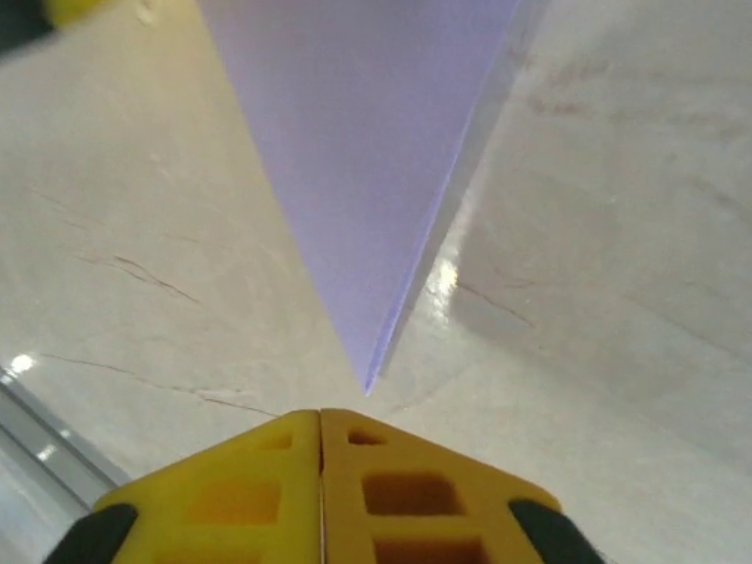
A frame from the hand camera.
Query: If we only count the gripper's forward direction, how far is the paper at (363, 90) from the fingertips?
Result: Roughly 34 millimetres ahead of the tips.
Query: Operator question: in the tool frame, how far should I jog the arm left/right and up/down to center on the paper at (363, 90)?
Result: It's 7 millimetres to the right and 49 millimetres up.
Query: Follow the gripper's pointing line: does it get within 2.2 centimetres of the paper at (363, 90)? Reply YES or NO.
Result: NO.
